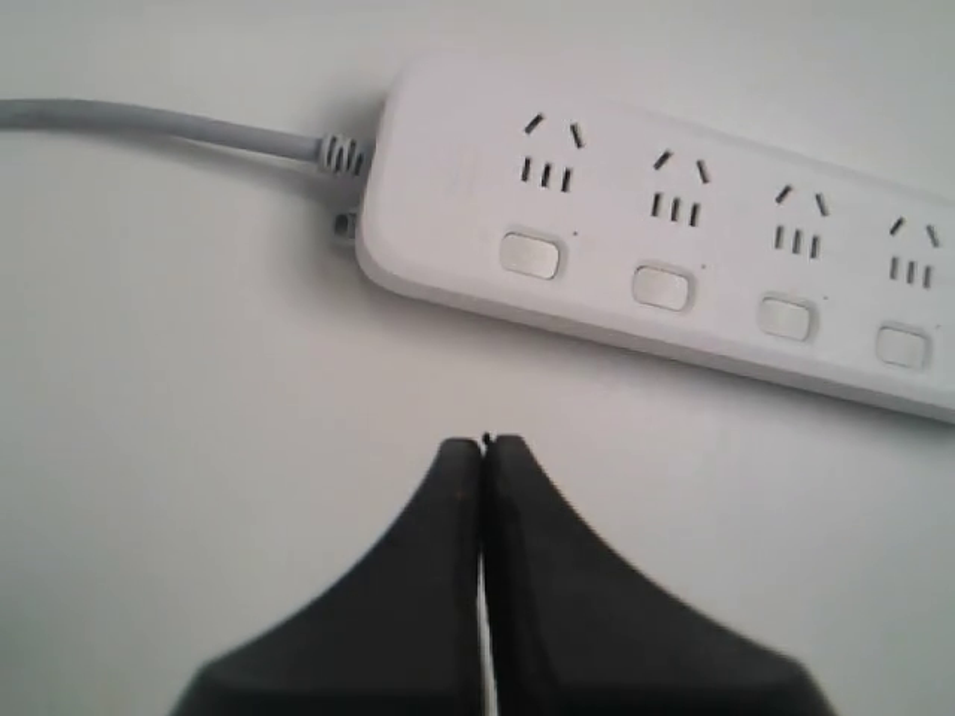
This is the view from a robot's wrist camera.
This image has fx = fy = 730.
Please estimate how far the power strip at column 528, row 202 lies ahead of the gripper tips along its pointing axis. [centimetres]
11.1
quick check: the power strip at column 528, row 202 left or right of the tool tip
right
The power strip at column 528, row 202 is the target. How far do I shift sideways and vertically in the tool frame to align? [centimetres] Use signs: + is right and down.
[1.4, -3.0]
